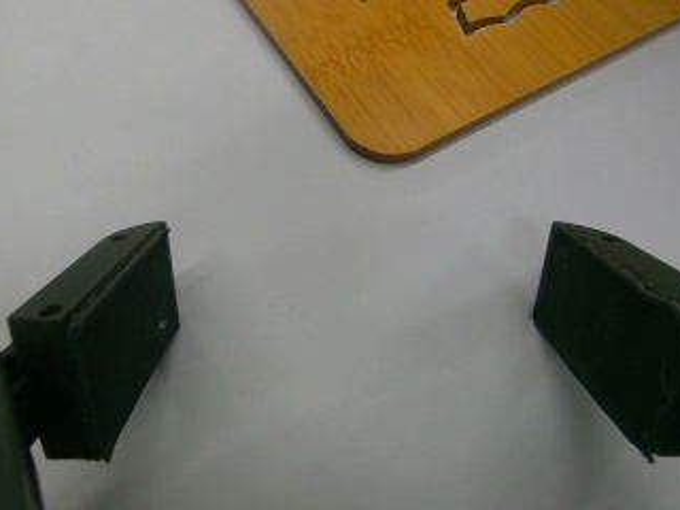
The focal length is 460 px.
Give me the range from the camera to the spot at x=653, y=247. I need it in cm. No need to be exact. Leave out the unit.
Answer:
11
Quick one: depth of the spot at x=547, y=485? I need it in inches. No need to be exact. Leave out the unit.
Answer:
3
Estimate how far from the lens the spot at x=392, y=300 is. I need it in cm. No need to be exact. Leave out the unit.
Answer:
10
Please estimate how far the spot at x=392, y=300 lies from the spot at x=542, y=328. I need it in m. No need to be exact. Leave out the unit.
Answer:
0.03
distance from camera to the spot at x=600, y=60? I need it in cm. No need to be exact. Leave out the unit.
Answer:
13
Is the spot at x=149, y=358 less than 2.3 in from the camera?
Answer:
nope
